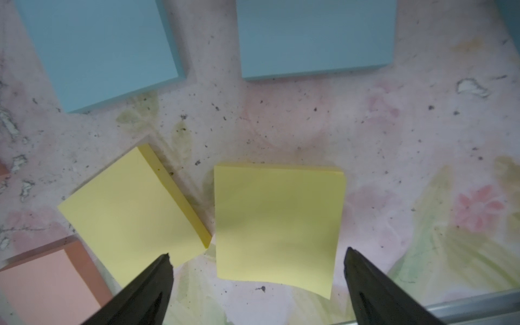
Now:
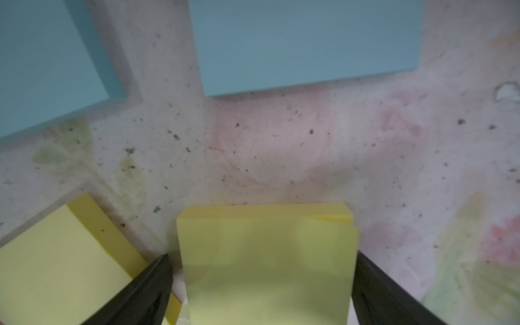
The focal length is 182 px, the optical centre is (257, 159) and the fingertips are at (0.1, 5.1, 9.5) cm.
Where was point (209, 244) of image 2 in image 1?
[236, 186]
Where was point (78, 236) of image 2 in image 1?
[144, 172]
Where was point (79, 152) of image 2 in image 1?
[148, 116]
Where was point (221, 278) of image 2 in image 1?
[243, 212]
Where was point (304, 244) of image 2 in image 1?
[305, 190]
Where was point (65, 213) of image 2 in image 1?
[136, 153]
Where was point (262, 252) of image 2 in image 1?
[274, 195]
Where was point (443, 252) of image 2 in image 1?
[419, 215]
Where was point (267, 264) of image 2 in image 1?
[277, 204]
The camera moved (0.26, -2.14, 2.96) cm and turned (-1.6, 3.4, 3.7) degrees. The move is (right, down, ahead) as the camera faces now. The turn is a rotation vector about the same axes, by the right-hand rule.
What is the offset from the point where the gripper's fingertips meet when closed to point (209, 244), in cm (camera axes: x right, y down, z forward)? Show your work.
Same point in image 1: (236, 186)
Lens distortion: small
With the camera's turn undone = (236, 186) rotated by (1.6, -3.4, -3.7) degrees = (227, 183)
Disparity in y = 183 - 244 = -61 px
Pixels from centre = 183 - 159 = 24 px
Depth = (focal length * move down - pixels from centre * move ahead) / disparity = (182 * (-2.14) - 24 * 2.96) / (-61) = (-389.48 - 71.04) / (-61) = -460.52 / (-61) = 7.5 cm
Right of the camera ~ -2.0 cm
Down from the camera ~ 3.3 cm
From the fingertips = (right, down, depth) - fingertips = (-2.0, 3.3, 7.5) - (0.1, 5.1, 9.5) = (-2.1, -1.8, -2.0) cm
Between the fingers? no
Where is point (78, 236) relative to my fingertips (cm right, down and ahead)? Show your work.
Same point in image 1: (144, 172)
Lens distortion: small
With the camera's turn undone = (144, 172) rotated by (1.6, -3.4, -3.7) degrees = (130, 175)
Disparity in y = 175 - 236 = -61 px
Pixels from centre = 175 - 159 = 16 px
Depth = (focal length * move down - pixels from centre * move ahead) / disparity = (182 * (-2.14) - 16 * 2.96) / (-61) = (-389.48 - 47.36) / (-61) = -436.84 / (-61) = 7.2 cm
Right of the camera ~ -7.1 cm
Down from the camera ~ 2.8 cm
From the fingertips = (right, down, depth) - fingertips = (-7.1, 2.8, 7.2) - (0.1, 5.1, 9.5) = (-7.2, -2.3, -2.3) cm
Between the fingers? no
